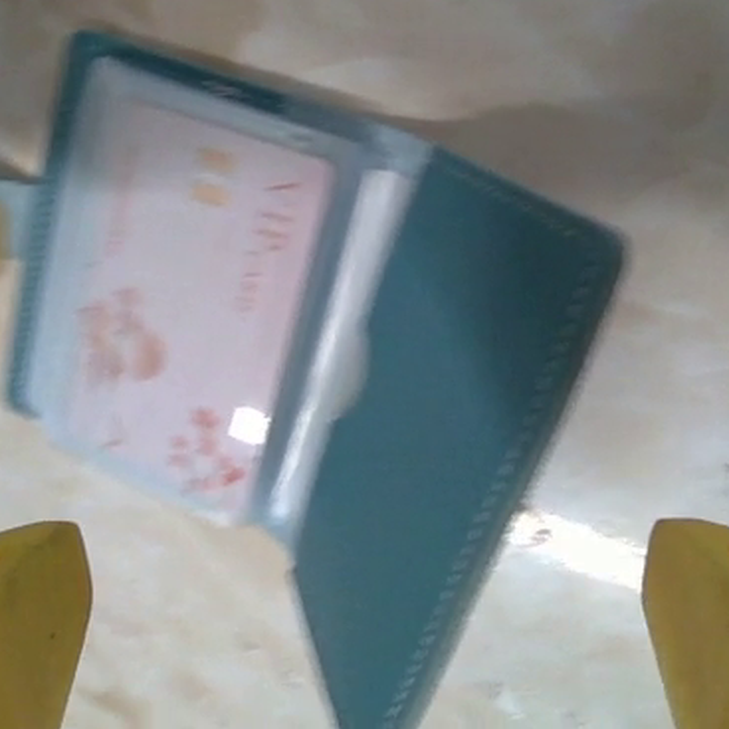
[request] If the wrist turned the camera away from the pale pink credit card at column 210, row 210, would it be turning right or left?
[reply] Right.
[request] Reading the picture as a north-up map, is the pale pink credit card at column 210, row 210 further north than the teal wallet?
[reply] Yes.
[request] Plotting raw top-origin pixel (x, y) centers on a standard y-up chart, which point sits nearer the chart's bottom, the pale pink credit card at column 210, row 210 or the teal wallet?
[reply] The pale pink credit card.
